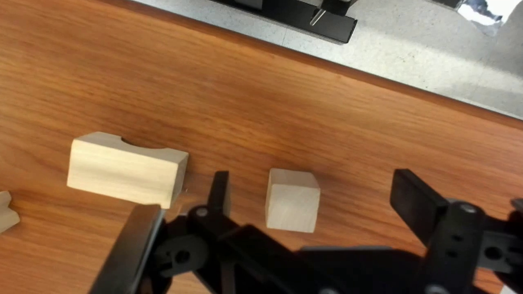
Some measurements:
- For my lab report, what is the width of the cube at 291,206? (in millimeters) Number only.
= 32
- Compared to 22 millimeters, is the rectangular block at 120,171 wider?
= Yes
